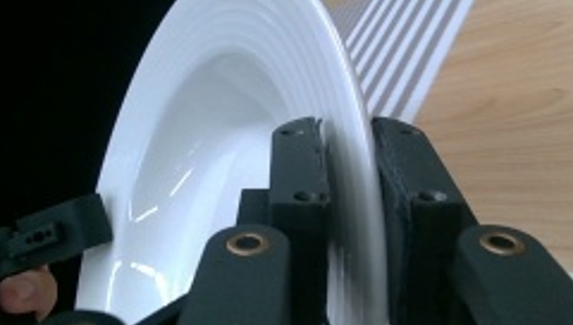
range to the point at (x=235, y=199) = 200 millimeters
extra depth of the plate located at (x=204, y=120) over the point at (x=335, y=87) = 109 millimeters
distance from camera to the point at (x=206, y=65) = 196 millimeters
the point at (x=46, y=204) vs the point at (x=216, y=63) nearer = the point at (x=216, y=63)
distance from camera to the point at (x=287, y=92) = 146 millimeters
